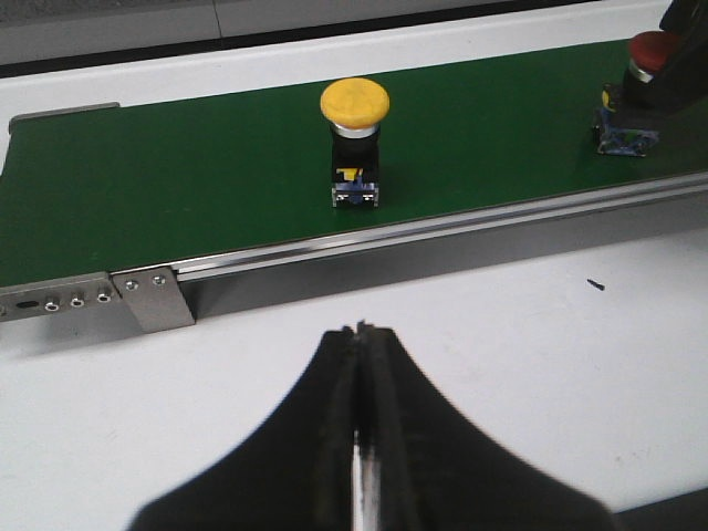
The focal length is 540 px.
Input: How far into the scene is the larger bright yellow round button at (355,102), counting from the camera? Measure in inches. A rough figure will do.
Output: approximately 12 in
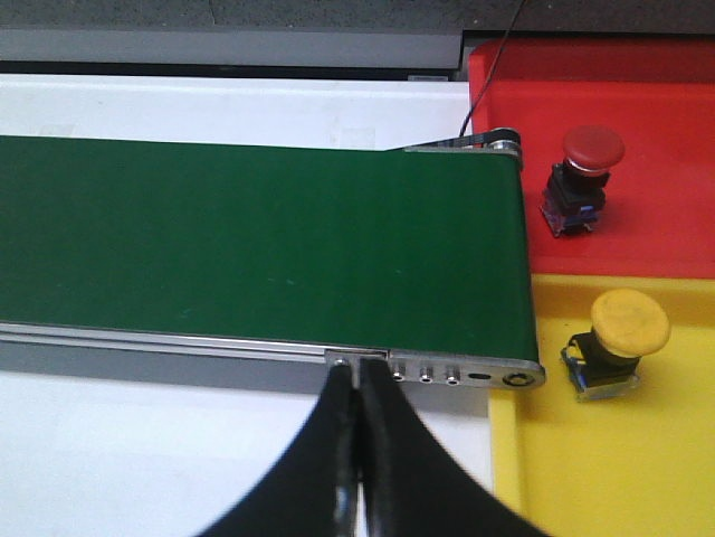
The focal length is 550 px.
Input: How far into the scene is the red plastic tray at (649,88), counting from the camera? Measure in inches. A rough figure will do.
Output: approximately 20 in
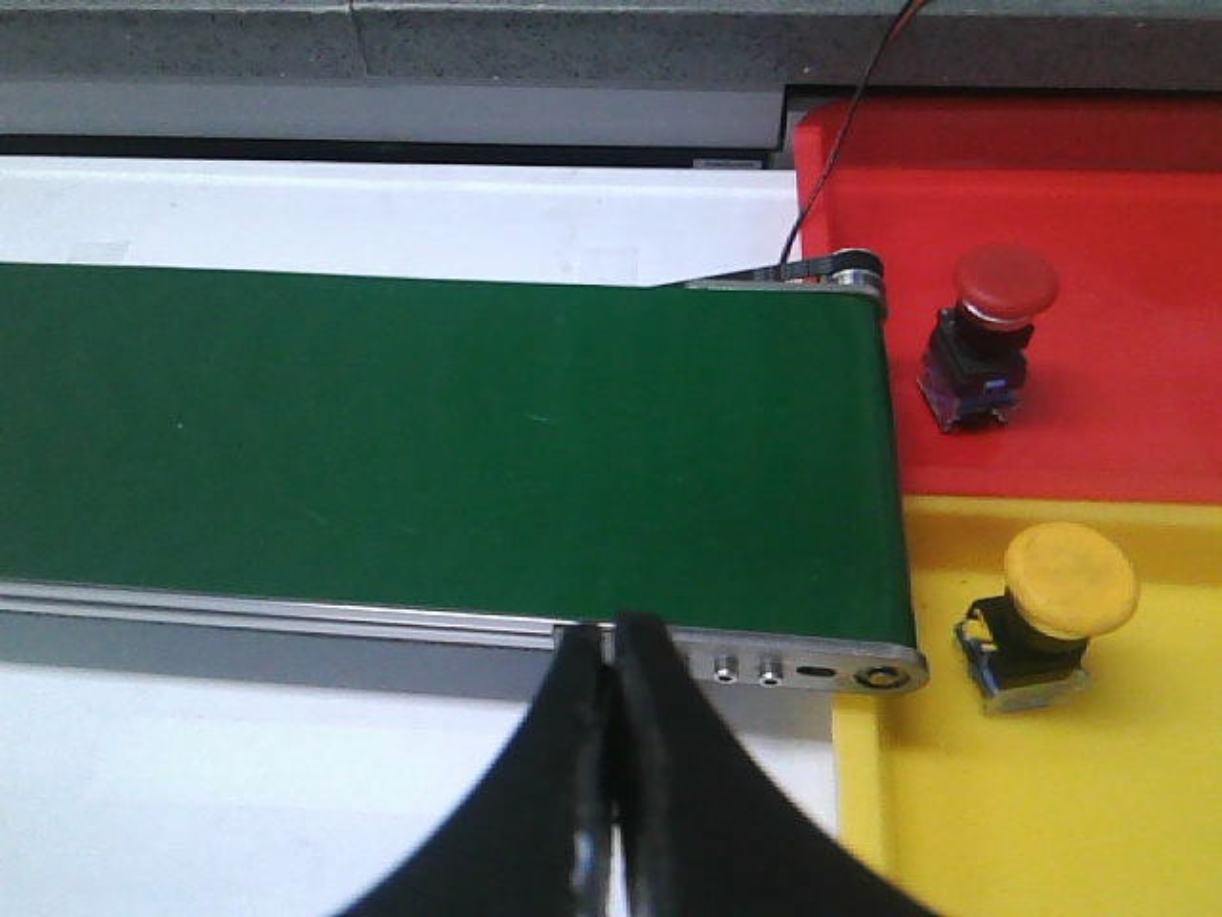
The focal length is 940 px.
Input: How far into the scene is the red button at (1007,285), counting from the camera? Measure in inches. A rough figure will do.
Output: approximately 14 in
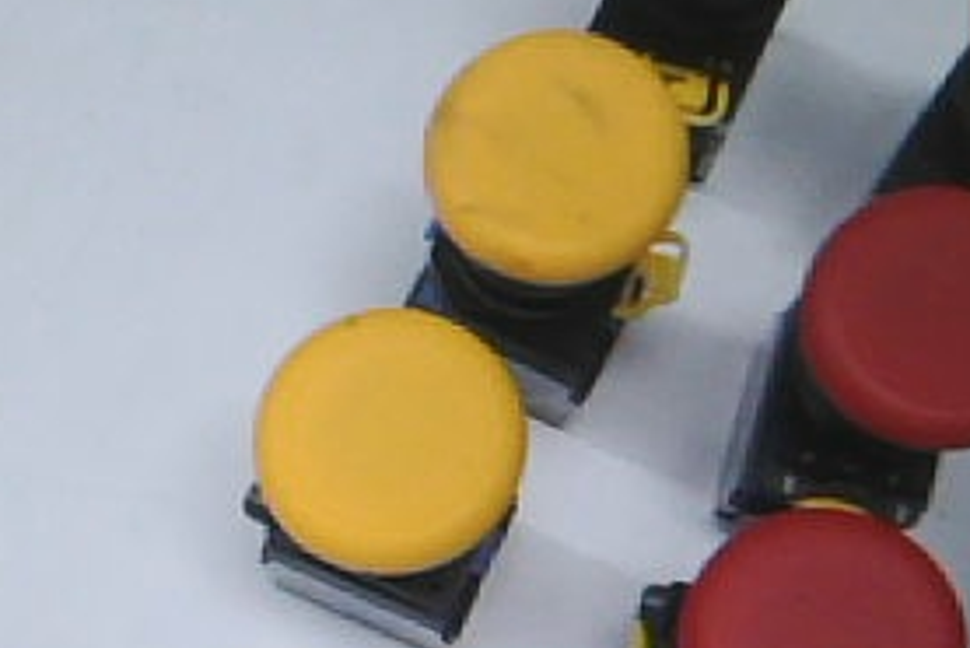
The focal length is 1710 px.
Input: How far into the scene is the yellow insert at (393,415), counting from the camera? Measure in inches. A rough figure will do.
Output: approximately 9 in
